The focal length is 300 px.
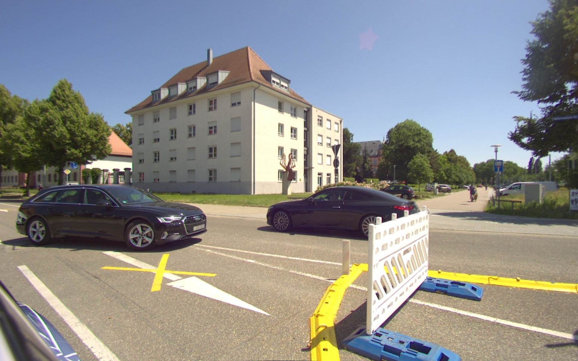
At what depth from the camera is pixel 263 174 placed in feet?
108

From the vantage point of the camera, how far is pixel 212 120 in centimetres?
3499

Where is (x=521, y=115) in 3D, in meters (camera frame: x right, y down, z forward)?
(13.97, -3.67, 17.72)

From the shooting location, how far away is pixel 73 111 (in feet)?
92.3

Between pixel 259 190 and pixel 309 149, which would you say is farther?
pixel 309 149

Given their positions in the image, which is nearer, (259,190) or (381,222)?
(381,222)

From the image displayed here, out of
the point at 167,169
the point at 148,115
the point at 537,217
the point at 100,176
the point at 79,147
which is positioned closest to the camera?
the point at 537,217

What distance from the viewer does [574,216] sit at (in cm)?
1269

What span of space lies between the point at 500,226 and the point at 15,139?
1668 inches

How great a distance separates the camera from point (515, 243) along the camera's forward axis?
731 centimetres

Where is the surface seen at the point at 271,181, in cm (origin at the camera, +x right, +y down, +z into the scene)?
(-146, 22, 3389)

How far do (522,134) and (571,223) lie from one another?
682cm

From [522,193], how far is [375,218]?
3303 centimetres

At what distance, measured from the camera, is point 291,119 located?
3751 centimetres

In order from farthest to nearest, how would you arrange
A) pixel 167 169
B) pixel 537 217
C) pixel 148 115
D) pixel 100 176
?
pixel 100 176 → pixel 148 115 → pixel 167 169 → pixel 537 217

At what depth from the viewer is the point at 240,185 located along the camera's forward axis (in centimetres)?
3230

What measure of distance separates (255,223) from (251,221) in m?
0.87

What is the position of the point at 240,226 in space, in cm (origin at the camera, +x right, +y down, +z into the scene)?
(-159, 167, 1087)

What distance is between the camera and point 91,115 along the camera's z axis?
3026 centimetres

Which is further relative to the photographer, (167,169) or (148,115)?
(148,115)

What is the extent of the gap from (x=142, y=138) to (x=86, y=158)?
15.2 m

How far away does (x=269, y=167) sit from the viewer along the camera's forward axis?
33.6 metres

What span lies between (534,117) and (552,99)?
1.30 metres
